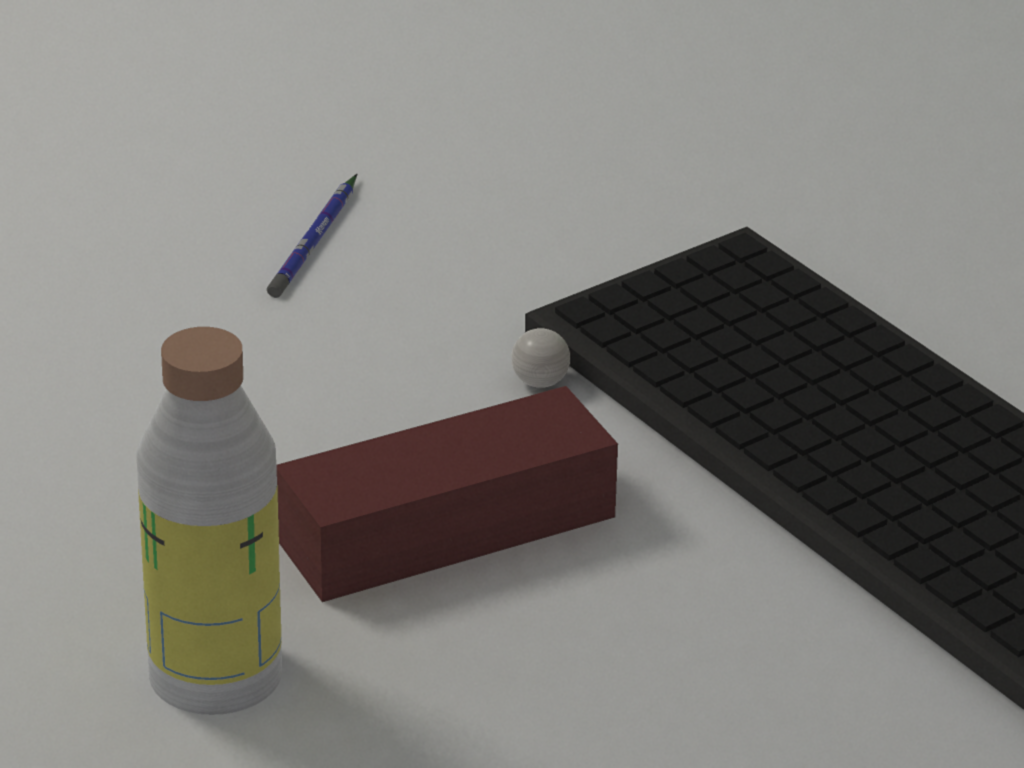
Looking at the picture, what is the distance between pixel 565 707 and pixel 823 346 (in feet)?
0.855

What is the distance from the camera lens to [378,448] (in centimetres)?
139.3

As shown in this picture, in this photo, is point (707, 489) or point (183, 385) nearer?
point (183, 385)

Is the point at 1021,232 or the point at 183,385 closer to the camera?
the point at 183,385

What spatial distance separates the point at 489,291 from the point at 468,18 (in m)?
0.265

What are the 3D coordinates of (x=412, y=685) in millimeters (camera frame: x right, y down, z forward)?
(-39, 118, 1327)

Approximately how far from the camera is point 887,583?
136.5 centimetres

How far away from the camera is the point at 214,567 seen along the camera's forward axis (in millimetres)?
1270

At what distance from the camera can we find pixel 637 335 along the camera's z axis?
1.509 meters

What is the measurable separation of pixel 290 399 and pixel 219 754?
0.239m

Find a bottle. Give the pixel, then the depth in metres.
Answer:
(209, 532), 1.261 metres

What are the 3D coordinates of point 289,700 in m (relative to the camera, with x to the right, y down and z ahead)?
(-0.087, 0.123, 1.318)

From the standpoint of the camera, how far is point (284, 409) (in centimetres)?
148.2

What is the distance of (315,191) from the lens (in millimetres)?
1634

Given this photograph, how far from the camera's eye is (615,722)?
131.1cm

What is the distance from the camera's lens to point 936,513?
1398 mm

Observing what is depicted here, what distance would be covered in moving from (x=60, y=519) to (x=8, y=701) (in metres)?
0.119

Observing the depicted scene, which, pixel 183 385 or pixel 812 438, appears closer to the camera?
pixel 183 385

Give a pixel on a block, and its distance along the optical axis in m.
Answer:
(445, 492), 1.369 m
